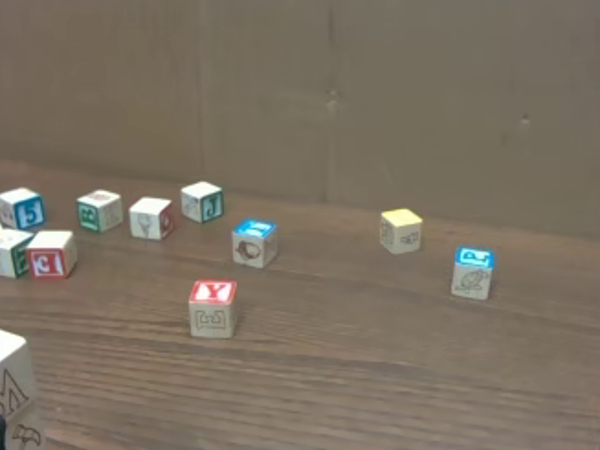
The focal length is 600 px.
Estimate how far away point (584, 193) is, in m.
0.567
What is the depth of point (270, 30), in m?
0.598
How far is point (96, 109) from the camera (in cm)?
70.6
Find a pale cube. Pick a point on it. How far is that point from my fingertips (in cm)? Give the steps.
Where the fingertips would meet: pixel (318, 438), depth ≈ 9.5 cm
Pale cube: pixel (254, 237), depth ≈ 50.7 cm
Ahead = object depth − fingertip depth = 50.7 − 9.5 = 41.2 cm
Right of the fingertips ≈ -5.5 cm
Down from the fingertips ≈ -1.9 cm
Straight-line distance = √(ahead² + right² + down²) = √(41.2² + (-5.5)² + (-1.9)²) = 41.6 cm
